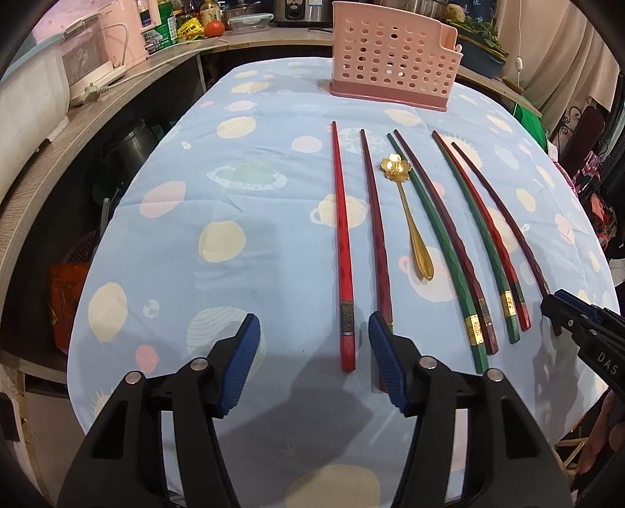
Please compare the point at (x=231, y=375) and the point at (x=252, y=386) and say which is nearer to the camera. point at (x=231, y=375)
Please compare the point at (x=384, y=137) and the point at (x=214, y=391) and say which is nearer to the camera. point at (x=214, y=391)
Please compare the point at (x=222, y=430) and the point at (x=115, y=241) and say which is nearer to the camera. point at (x=222, y=430)
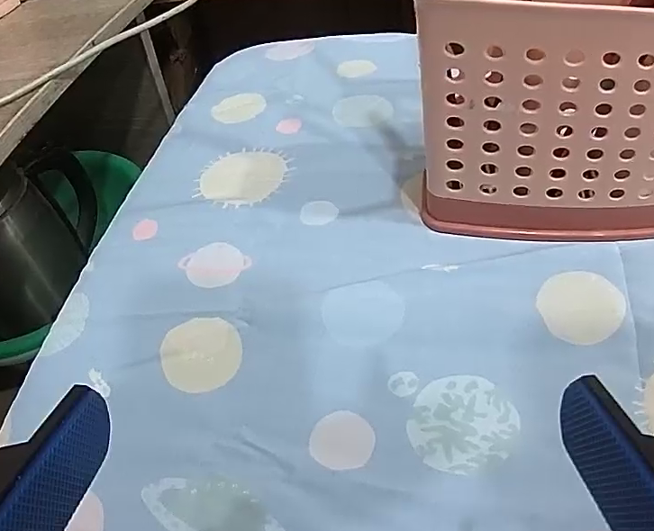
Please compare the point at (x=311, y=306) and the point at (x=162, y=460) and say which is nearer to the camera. point at (x=162, y=460)
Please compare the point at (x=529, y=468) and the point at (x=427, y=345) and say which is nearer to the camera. point at (x=529, y=468)
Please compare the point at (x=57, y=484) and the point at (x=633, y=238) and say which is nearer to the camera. point at (x=57, y=484)
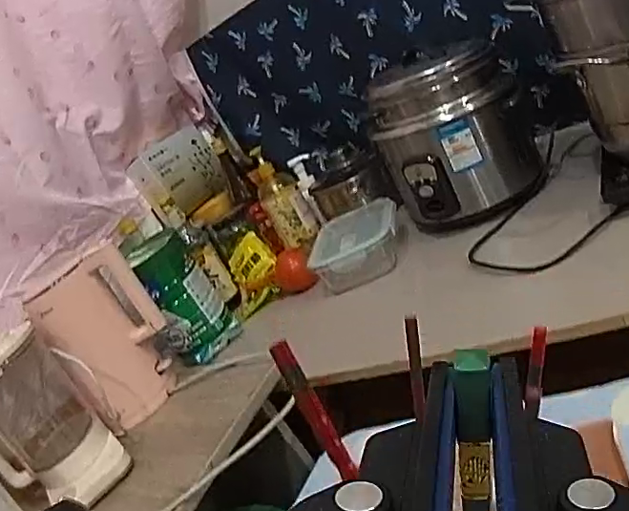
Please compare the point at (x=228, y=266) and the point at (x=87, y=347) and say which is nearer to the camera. point at (x=87, y=347)
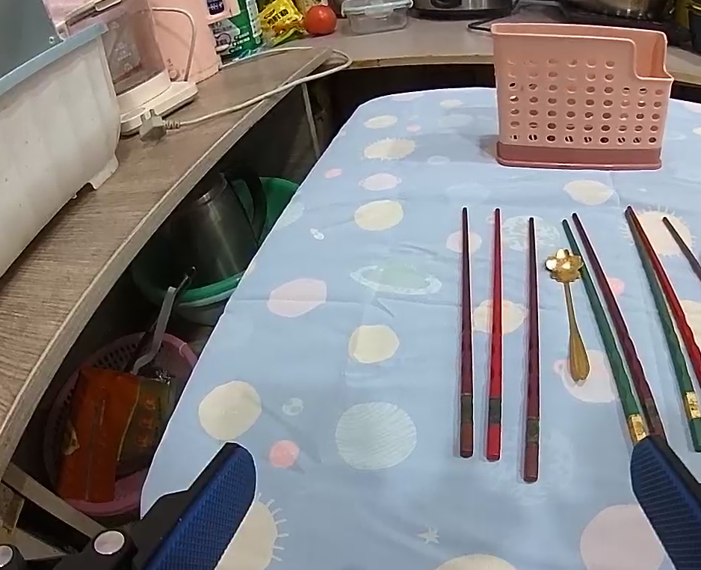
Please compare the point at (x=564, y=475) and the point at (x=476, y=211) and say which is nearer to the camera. point at (x=564, y=475)
